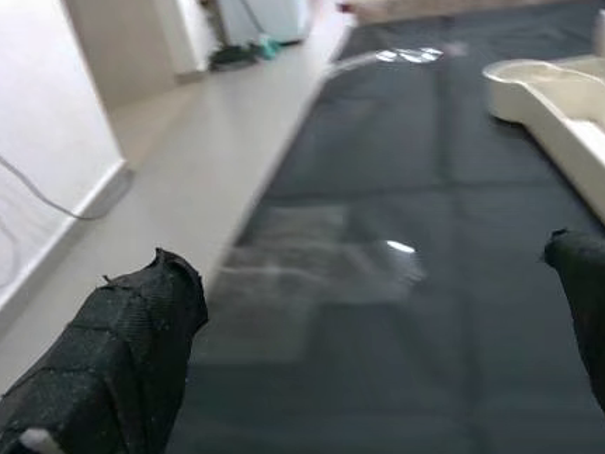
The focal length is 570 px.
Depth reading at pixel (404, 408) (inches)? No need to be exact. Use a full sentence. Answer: The camera sees pixel (404, 408) at a depth of 9 inches.
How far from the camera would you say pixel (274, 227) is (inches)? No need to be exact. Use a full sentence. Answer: In this image, the depth of pixel (274, 227) is roughly 15 inches.
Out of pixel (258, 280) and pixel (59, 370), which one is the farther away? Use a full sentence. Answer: Seen from the camera, of pixel (258, 280) and pixel (59, 370) the further one is pixel (258, 280).
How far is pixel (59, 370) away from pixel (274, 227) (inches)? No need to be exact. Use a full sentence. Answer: The distance from pixel (59, 370) to pixel (274, 227) is 12 inches.
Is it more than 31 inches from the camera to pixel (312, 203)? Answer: No.
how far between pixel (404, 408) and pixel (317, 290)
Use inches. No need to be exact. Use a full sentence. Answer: The real-world distance between pixel (404, 408) and pixel (317, 290) is approximately 4 inches.
